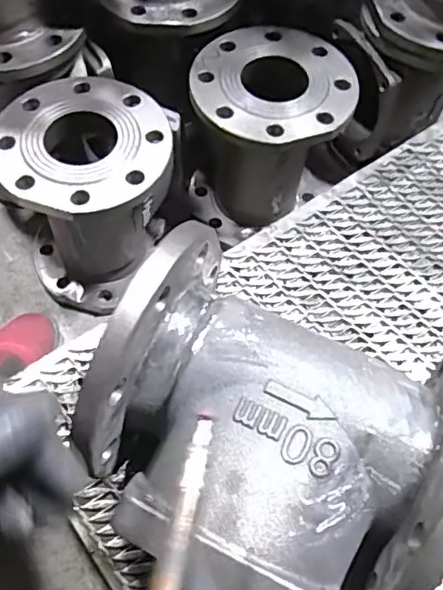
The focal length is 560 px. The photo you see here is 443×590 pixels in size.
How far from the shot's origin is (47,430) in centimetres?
26.3

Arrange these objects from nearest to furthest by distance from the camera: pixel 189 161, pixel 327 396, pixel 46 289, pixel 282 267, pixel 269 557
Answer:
pixel 269 557, pixel 327 396, pixel 282 267, pixel 46 289, pixel 189 161

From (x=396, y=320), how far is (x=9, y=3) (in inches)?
20.60

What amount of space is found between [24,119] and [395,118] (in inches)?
19.47

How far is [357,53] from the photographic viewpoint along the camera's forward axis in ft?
2.478

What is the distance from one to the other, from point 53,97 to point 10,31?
0.270 feet

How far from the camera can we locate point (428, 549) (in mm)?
283

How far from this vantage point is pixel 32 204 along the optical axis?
58.1 cm

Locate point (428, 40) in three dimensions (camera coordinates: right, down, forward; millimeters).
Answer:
(238, -294, 683)

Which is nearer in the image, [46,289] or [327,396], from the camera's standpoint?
[327,396]

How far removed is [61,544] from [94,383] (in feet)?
1.294

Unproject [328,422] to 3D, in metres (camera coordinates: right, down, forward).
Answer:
(0.063, 0.076, 0.329)

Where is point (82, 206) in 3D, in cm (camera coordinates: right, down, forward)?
(-14.2, -9.0, 57.6)

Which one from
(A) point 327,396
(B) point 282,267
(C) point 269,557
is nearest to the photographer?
(C) point 269,557

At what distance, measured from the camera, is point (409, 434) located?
329mm

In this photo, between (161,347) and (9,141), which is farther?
(9,141)

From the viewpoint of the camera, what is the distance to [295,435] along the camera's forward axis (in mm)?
326

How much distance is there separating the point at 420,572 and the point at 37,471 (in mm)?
202

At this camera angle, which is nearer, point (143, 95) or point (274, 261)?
point (274, 261)

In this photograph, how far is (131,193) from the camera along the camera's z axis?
23.33 inches

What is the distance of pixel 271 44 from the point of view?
2.280 ft

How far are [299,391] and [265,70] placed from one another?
468 mm

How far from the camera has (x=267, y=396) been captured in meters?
0.336
